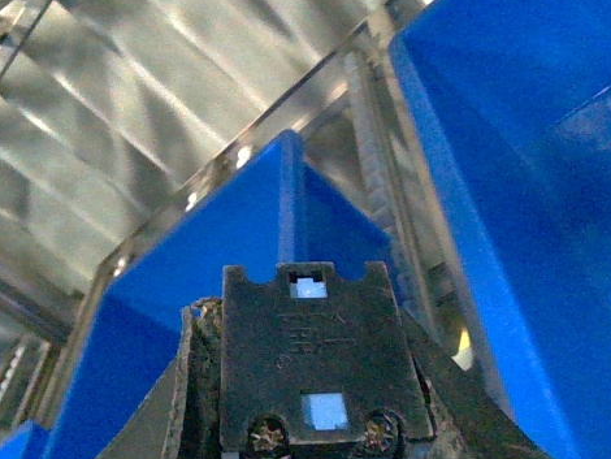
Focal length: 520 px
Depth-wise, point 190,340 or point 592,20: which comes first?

Point 190,340.

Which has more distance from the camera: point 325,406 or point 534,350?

Point 534,350 is more distant.

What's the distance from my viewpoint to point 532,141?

Roughly 502 millimeters from the viewpoint.

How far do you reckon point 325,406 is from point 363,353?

Just about 11 millimeters.

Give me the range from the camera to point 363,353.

Around 81 millimeters.

